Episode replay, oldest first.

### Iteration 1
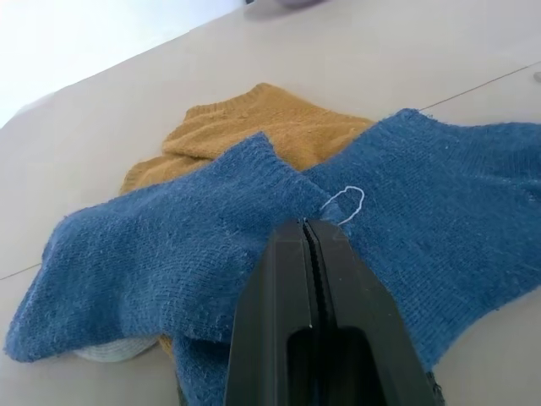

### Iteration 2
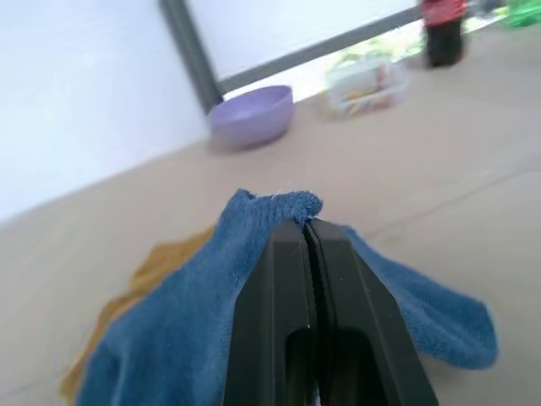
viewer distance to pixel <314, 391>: 0.065 metres.
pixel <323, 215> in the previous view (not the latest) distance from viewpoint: 0.108 metres.
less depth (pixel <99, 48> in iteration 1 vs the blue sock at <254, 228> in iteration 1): The blue sock at <254, 228> in iteration 1.
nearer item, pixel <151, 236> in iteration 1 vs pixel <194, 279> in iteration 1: Pixel <194, 279> in iteration 1.
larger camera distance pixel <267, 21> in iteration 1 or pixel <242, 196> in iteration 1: Pixel <267, 21> in iteration 1.
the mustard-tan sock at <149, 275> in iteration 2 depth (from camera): 0.265 metres.
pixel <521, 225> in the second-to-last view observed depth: 0.095 metres.
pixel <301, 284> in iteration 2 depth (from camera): 0.066 metres.
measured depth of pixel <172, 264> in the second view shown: 0.265 metres.
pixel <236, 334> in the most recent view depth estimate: 0.059 metres.
